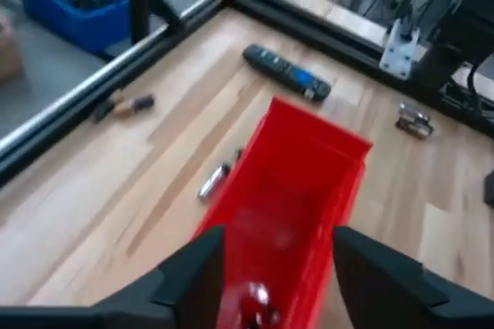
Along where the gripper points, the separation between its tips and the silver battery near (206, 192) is 9 in.
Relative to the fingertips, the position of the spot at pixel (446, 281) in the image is lower.
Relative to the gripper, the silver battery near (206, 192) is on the left.
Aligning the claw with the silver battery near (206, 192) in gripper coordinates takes 2 in to the left and 3 in down.
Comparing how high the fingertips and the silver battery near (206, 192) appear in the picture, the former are lower.
